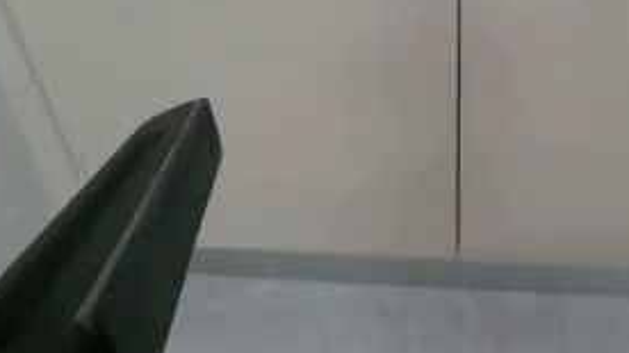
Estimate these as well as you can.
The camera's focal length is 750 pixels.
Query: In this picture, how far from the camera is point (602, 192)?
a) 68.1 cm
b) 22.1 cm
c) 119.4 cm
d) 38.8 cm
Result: a
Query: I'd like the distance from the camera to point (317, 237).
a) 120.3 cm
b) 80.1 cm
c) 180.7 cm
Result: b
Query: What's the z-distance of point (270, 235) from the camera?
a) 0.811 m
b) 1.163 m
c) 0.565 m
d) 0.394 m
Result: a
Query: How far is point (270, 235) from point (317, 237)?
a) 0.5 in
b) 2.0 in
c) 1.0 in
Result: b
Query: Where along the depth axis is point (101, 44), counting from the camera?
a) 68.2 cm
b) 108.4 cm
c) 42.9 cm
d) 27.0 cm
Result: a
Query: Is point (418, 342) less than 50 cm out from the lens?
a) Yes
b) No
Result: b
